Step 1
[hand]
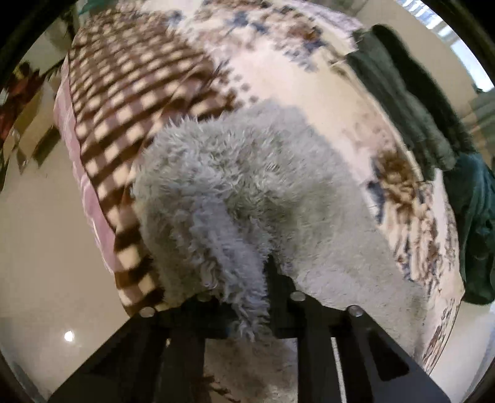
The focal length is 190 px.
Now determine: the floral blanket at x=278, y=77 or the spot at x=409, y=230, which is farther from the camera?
The spot at x=409, y=230
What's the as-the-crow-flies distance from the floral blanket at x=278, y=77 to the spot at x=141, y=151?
Around 20.3 cm
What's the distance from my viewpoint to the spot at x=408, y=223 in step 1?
Around 24.7 cm
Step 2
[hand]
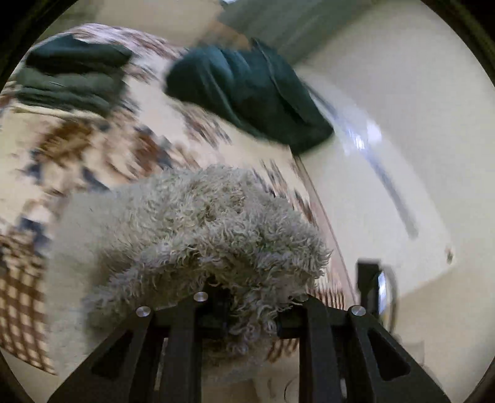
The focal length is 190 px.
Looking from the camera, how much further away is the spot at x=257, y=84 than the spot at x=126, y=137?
Around 27.6 cm
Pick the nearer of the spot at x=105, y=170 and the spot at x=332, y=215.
The spot at x=105, y=170
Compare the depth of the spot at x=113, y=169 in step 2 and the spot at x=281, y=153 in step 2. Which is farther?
The spot at x=281, y=153 in step 2
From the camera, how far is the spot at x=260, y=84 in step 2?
Around 63.0 cm
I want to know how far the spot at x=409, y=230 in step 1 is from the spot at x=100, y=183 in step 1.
Around 44.6 cm
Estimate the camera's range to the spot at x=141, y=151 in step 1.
Around 13.5 cm
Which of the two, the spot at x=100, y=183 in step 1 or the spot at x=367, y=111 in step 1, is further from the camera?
The spot at x=367, y=111 in step 1
